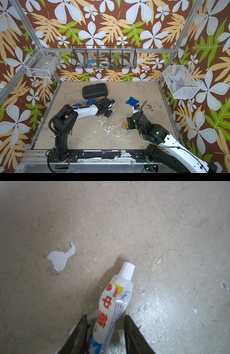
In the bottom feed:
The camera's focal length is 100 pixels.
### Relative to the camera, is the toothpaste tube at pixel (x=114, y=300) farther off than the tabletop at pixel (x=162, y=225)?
Nope

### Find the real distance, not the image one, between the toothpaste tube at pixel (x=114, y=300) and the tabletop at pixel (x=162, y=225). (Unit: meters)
Around 0.08 m

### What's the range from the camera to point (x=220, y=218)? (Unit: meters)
Around 0.11 m

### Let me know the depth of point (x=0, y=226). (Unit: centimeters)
Around 9 cm

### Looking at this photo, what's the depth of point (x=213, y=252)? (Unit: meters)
Around 0.11 m

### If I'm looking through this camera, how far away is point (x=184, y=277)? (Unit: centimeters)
Around 11 cm

